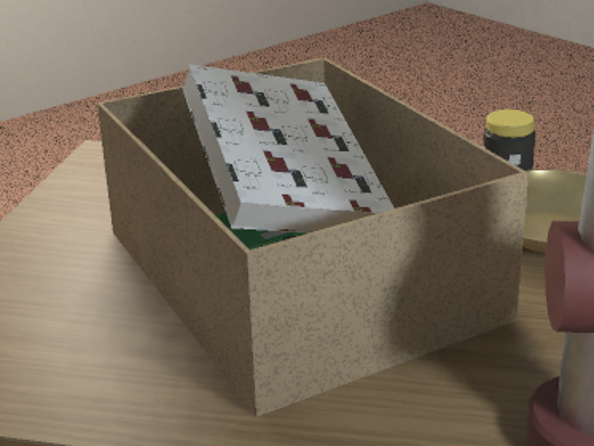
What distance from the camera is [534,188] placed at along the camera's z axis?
4.104ft

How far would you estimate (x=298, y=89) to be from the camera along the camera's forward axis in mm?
1145

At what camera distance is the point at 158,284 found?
1.10 meters

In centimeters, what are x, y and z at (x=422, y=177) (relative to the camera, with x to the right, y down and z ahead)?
(14.2, -5.1, 112.0)

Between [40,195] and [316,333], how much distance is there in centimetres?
56.4

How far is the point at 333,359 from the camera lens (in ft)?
3.06

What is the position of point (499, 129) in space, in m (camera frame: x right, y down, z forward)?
(0.255, -0.117, 1.242)

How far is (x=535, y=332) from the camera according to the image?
1.01m

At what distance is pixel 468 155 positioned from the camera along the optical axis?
102.7 cm

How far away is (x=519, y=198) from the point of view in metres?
0.96

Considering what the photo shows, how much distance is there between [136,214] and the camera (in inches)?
43.79

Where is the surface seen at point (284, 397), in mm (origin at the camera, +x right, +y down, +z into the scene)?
(-11, 159, 921)

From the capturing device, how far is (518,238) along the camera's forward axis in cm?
98.5
